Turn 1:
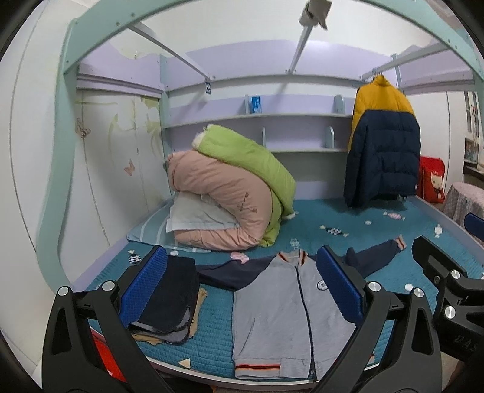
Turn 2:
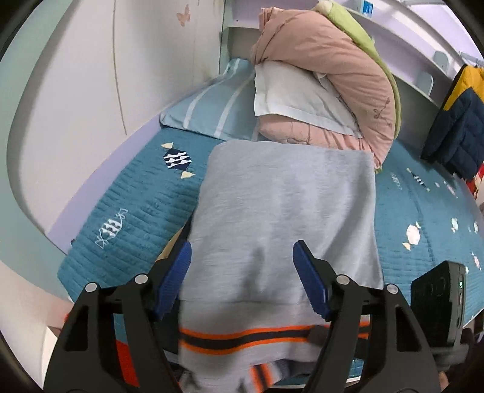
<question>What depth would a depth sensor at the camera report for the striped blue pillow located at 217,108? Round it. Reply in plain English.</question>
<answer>Around 0.52 meters.</answer>
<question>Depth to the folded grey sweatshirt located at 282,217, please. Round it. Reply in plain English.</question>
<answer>It's roughly 0.16 meters from the lens.</answer>
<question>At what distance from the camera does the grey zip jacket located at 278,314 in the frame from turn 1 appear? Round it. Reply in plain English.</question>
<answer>0.48 meters from the camera.</answer>
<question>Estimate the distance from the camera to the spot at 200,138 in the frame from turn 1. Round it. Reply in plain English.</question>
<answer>About 0.84 meters from the camera.</answer>
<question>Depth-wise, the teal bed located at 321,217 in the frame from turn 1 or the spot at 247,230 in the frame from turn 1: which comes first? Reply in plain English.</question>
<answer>Looks like the spot at 247,230 in the frame from turn 1.</answer>
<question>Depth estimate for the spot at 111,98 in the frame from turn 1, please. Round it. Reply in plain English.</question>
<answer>It's 0.69 meters away.</answer>
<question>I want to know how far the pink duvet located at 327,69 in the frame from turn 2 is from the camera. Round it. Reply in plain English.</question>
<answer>It's roughly 0.38 meters from the lens.</answer>
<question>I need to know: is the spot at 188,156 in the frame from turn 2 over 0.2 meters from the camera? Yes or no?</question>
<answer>Yes.</answer>
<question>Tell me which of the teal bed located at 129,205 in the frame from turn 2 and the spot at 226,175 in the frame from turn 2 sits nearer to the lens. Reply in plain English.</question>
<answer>Pretty sure it's the spot at 226,175 in the frame from turn 2.</answer>
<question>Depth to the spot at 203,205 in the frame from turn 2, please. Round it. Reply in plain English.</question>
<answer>Somewhere near 0.17 meters.</answer>
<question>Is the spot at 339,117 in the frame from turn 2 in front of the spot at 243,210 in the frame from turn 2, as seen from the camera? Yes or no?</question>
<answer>No.</answer>
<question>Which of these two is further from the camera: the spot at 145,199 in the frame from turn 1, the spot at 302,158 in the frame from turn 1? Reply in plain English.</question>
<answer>The spot at 302,158 in the frame from turn 1 is deeper.</answer>
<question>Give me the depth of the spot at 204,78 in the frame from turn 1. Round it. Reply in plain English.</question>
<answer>Estimated at 1.10 meters.</answer>
